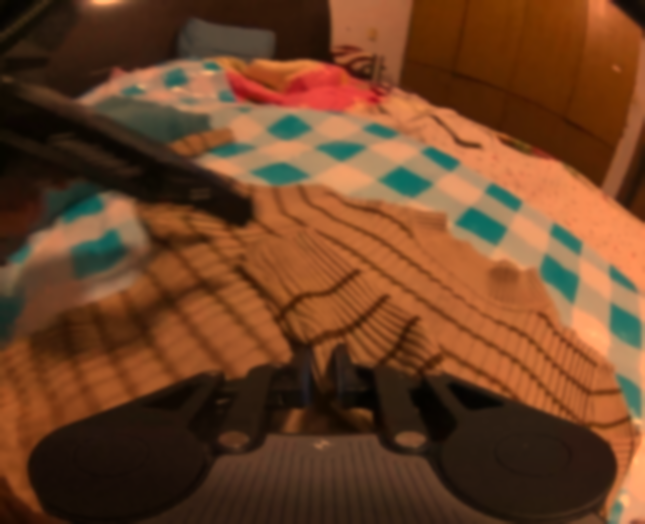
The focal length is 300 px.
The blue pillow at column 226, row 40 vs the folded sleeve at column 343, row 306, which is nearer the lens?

the folded sleeve

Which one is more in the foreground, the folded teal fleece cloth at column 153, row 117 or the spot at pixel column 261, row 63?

the folded teal fleece cloth at column 153, row 117

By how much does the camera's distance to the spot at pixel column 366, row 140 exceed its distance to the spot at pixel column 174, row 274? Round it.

about 23 cm

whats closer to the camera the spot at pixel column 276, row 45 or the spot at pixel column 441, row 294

the spot at pixel column 441, row 294

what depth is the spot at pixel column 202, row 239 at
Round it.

about 21 cm

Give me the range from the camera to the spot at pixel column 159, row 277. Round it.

about 19 cm

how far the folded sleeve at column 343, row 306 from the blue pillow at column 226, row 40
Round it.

about 105 cm

